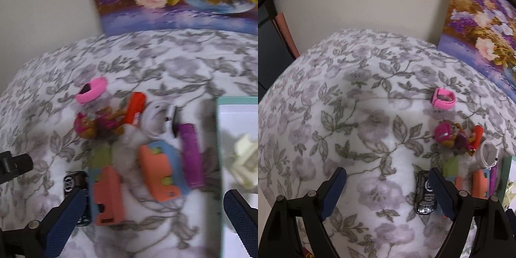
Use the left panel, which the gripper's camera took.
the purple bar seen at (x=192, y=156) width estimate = 2.1 centimeters
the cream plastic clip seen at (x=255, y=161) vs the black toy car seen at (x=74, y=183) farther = the black toy car
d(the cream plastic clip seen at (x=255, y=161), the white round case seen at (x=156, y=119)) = 13.9 centimeters
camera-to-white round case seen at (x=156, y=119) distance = 22.6 centimeters
